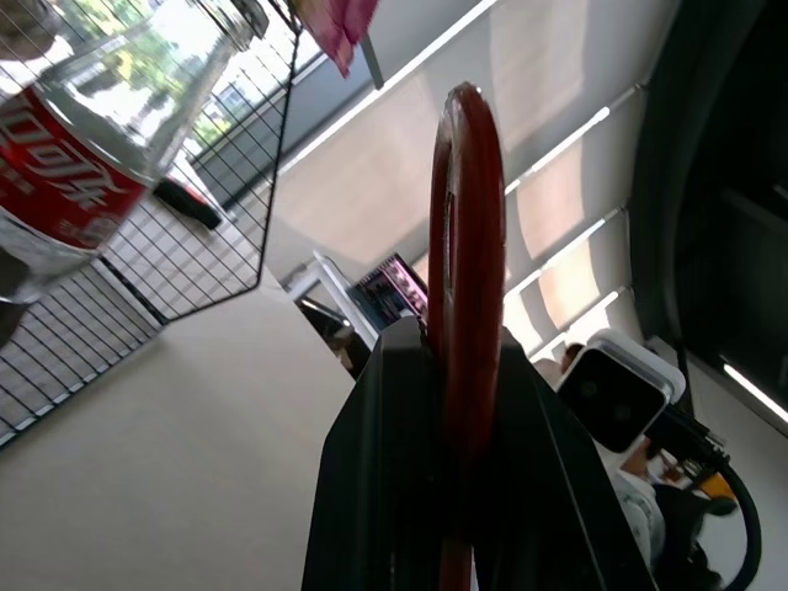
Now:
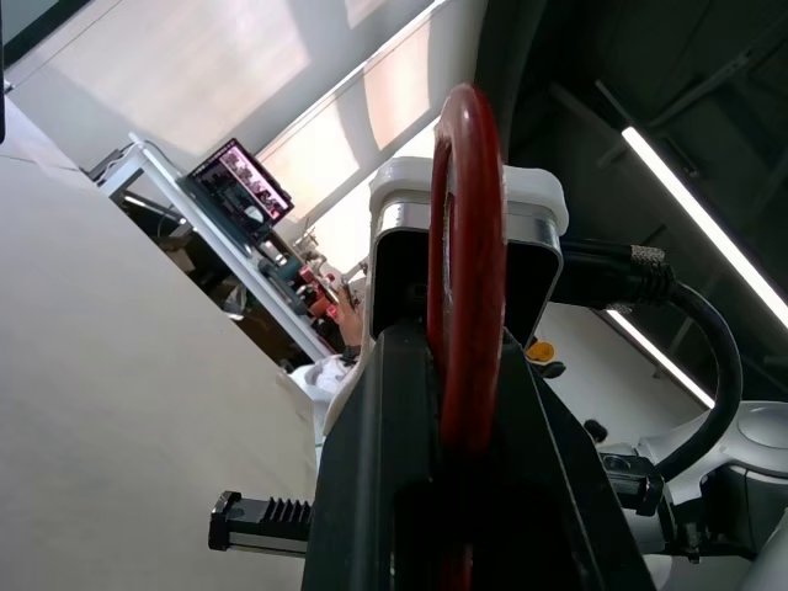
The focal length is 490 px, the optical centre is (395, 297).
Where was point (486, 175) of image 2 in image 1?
on the gripper
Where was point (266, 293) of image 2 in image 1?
hidden
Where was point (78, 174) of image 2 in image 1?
[280, 291]
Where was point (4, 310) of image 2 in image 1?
[234, 393]
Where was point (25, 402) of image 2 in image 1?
[243, 458]
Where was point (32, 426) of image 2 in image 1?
[247, 476]
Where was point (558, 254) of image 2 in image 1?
moved
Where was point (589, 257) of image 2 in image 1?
moved
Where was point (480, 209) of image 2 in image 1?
on the gripper
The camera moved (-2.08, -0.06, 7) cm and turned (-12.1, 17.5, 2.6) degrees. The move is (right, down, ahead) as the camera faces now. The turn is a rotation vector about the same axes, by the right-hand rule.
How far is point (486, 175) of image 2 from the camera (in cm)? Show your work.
In image 1: it moves with the camera, so can't triangulate
Estimated depth ≈ 6.0 cm
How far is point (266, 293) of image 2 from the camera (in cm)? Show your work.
In image 1: hidden, so can't triangulate
Estimated depth ≈ 127.4 cm
